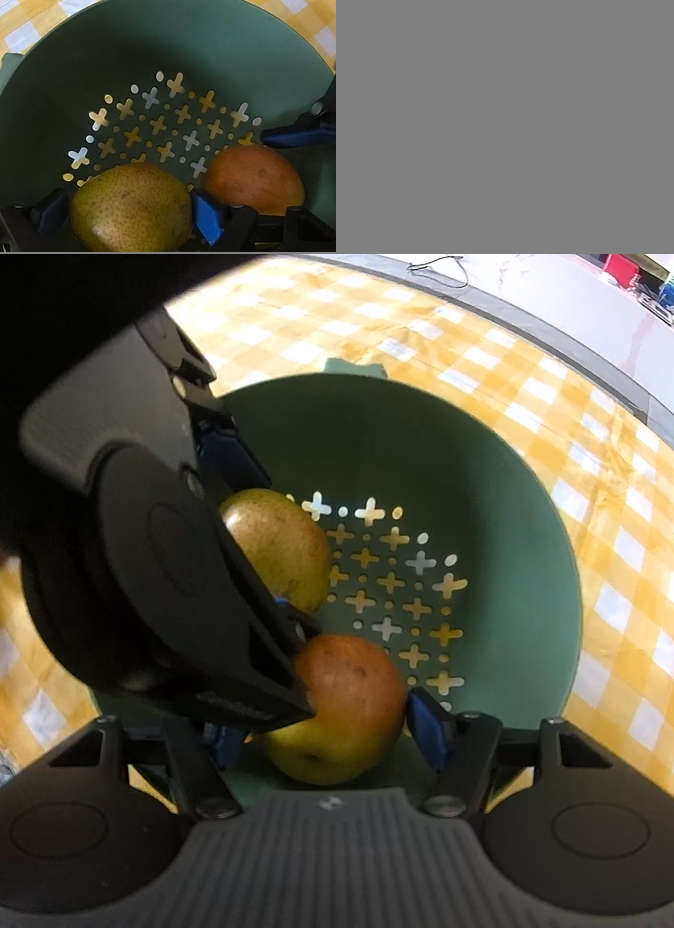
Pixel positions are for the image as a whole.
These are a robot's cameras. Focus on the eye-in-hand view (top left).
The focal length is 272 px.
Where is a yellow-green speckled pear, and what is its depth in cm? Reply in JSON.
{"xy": [130, 213], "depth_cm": 12.2}
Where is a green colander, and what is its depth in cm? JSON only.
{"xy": [203, 31], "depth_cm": 15.9}
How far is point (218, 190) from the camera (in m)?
0.148
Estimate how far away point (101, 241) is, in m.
0.123
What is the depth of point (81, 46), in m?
0.147
